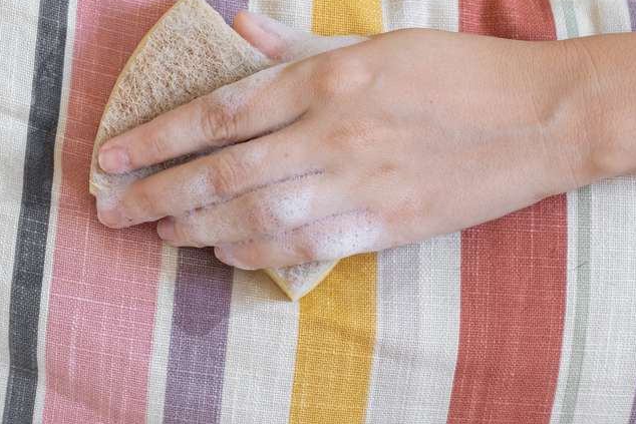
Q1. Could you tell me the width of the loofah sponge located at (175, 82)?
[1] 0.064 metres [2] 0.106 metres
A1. [1]

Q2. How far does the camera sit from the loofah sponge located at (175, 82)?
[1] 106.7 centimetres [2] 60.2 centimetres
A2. [2]

